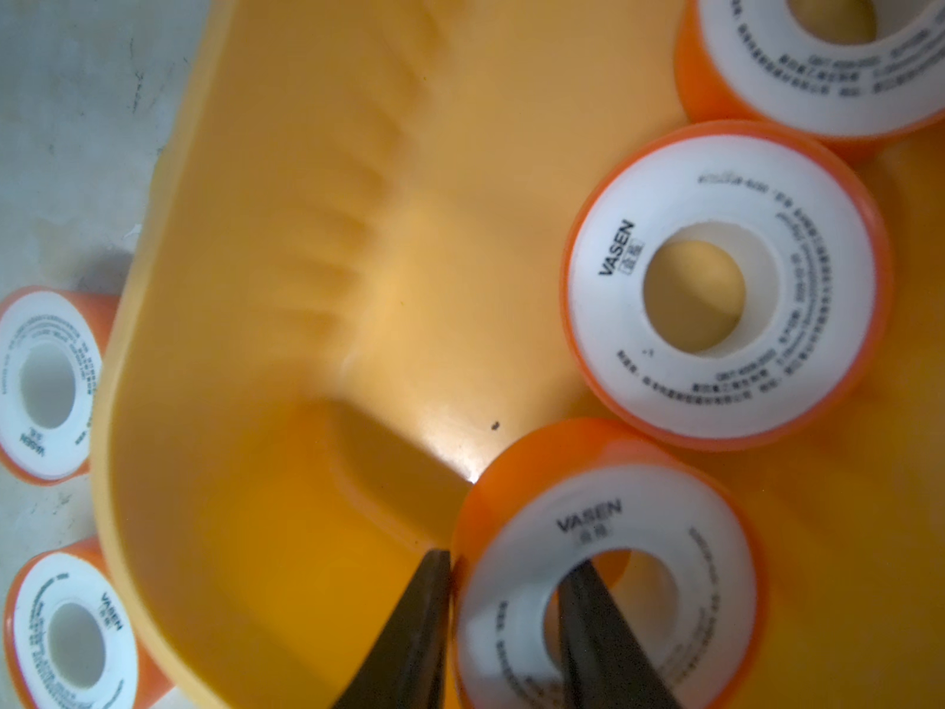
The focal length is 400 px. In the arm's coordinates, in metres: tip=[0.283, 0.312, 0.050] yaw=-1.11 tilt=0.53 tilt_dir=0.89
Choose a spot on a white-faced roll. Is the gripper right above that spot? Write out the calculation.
White-faced roll: pixel (45, 335)
Going straight down, the gripper lands at: (491, 572)
Error right in the image ≈ -0.174 m
Error up in the image ≈ 0.054 m
Image right, in the arm's axes = (cos(yaw), sin(yaw)) = (cos(-1.11), sin(-1.11)) = (0.445, -0.896)
Image up, in the arm's axes = (-sin(yaw), cos(yaw)) = (0.896, 0.445)
Move = error right × image right + error up × image up = -0.174 × (0.445, -0.896) + 0.054 × (0.896, 0.445) = (-0.029, 0.180) m
Target = tip + move = (0.283, 0.312) + (-0.029, 0.180) = (0.254, 0.492) m
Length of the move = √((-0.029)² + 0.180²) = 0.182 m
Lined up (within 0.02 m)? 0.182 ≥ 0.02, so no
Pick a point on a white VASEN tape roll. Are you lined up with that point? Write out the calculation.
White VASEN tape roll: pixel (742, 175)
Going straight down, the gripper lands at: (491, 572)
Error right in the image ≈ 0.057 m
Error up in the image ≈ 0.087 m
Image right, in the arm's axes = (cos(yaw), sin(yaw)) = (cos(-1.11), sin(-1.11)) = (0.445, -0.896)
Image up, in the arm's axes = (-sin(yaw), cos(yaw)) = (0.896, 0.445)
Move = error right × image right + error up × image up = 0.057 × (0.445, -0.896) + 0.087 × (0.896, 0.445) = (0.103, -0.012) m
Target = tip + move = (0.283, 0.312) + (0.103, -0.012) = (0.386, 0.300) m
Length of the move = √(0.103² + (-0.012)²) = 0.104 m
Lined up (within 0.02 m)? 0.104 ≥ 0.02, so no
